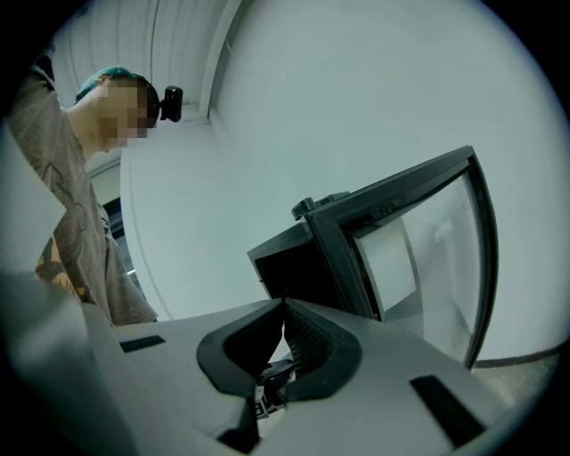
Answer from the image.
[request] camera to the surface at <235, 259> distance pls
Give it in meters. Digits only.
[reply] 0.986
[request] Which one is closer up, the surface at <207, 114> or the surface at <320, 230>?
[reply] surface at <320, 230>
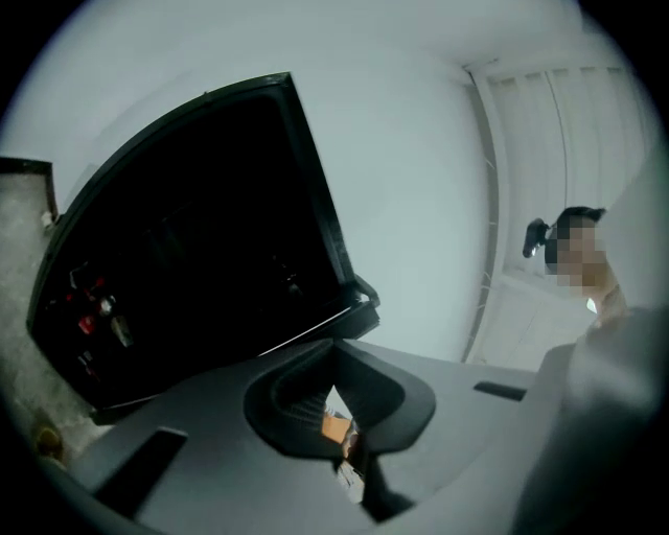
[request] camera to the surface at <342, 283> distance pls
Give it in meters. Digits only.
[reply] 0.244
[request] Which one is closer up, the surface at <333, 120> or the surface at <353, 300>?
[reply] surface at <353, 300>
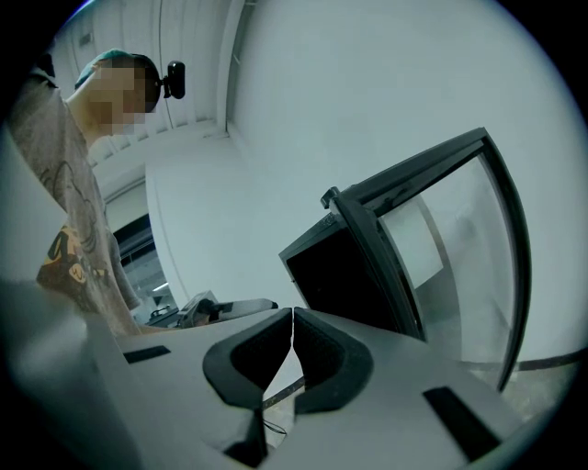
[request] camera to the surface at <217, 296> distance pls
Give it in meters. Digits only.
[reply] 0.867
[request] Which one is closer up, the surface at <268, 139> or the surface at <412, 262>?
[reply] surface at <412, 262>
